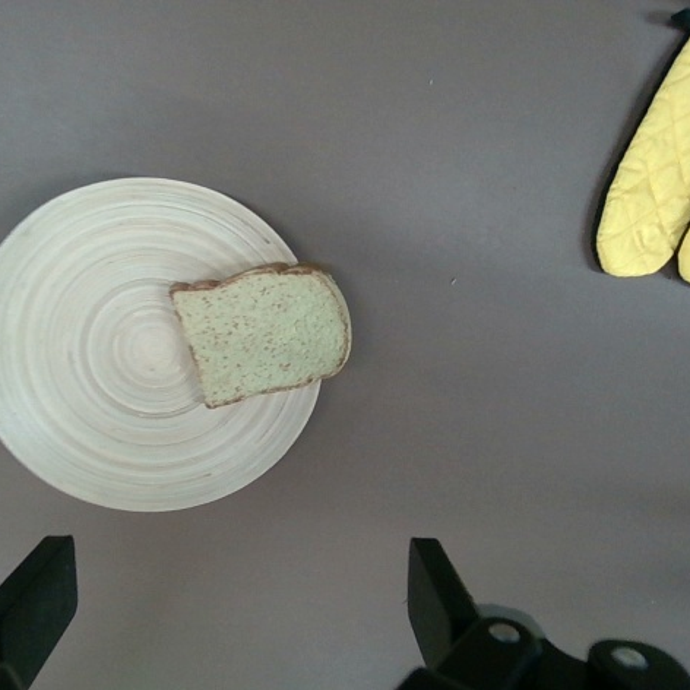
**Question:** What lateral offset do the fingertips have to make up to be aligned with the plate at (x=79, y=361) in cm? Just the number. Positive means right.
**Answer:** -17.0

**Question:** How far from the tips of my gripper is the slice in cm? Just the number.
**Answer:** 33.6

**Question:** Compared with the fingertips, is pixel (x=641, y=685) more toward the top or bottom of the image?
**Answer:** bottom

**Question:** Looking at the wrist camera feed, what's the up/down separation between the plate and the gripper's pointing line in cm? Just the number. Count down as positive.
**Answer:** -2.7

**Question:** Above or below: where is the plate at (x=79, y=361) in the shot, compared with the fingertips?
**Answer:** above

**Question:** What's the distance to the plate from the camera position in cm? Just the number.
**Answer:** 51.1

